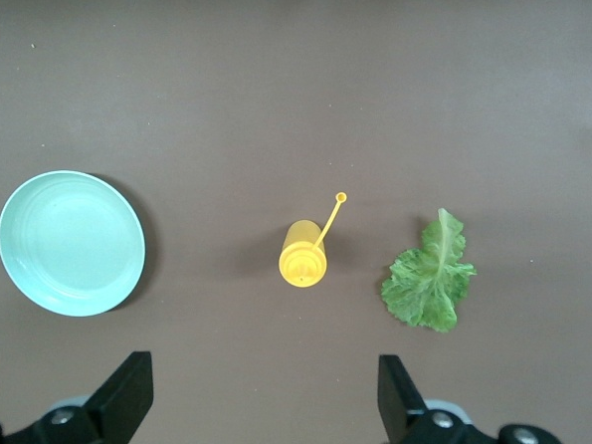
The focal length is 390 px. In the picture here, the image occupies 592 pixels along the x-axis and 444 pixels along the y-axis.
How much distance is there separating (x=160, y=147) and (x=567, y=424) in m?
0.700

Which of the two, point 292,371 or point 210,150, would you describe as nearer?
point 210,150

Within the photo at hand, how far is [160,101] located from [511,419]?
669mm

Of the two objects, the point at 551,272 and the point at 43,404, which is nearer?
the point at 551,272

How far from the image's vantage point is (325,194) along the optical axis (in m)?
0.512

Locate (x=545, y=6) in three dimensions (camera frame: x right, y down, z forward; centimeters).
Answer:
(30.5, -26.3, 46.8)

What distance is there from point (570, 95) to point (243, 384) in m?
0.588

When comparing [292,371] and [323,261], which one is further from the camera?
[292,371]

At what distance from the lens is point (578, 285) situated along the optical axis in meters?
0.525

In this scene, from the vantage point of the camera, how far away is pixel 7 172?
20.43 inches

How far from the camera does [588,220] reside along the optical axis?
0.510 meters

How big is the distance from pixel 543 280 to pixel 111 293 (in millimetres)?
594

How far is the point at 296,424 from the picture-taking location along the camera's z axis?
0.571 m

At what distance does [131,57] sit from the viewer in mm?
490

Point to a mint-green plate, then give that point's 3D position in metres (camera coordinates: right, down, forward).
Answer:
[71,243], at (-0.311, 0.029, 0.527)

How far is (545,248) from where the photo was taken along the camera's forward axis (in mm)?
518

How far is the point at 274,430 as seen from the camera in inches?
22.59

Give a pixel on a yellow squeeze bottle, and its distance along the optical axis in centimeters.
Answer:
(303, 264), 37.2 centimeters

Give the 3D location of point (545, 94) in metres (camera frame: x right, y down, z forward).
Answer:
(0.316, -0.162, 0.484)

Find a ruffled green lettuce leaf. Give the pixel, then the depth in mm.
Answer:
(431, 282), 508 mm
